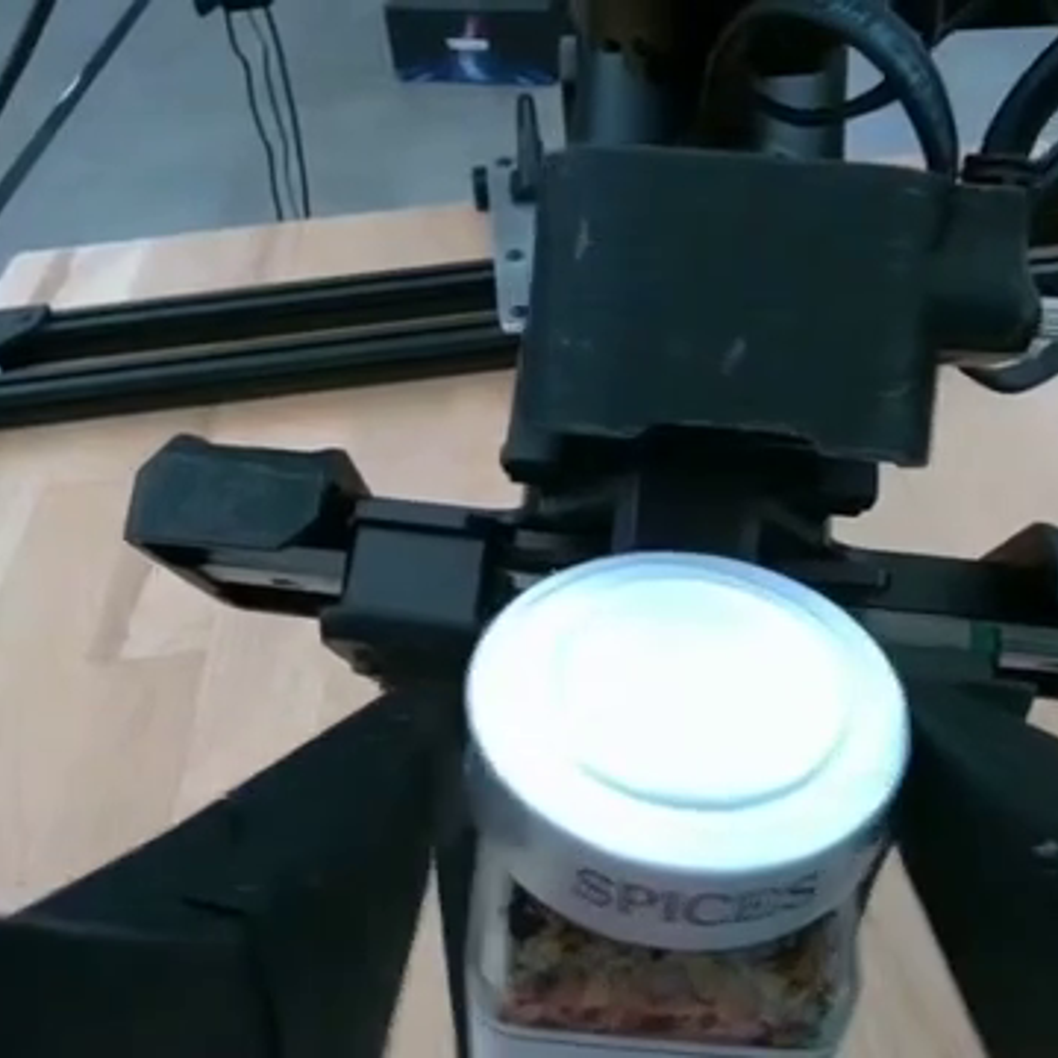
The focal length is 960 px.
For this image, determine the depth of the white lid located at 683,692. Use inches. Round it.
4 inches or so.

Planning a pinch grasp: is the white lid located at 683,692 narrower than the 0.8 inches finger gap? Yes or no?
No

